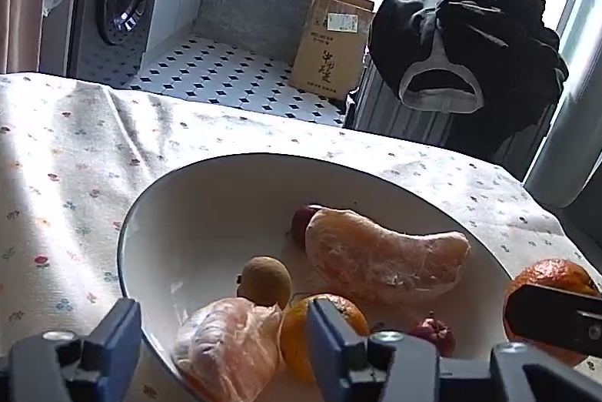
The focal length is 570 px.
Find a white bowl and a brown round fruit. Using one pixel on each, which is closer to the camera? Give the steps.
White bowl: at (200, 222), depth ≈ 28.9 cm
Brown round fruit: at (264, 281), depth ≈ 25.4 cm
Comparison: 25.4 < 28.9
Answer: brown round fruit
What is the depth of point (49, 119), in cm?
38.7
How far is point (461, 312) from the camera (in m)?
0.279
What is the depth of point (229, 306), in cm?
21.9
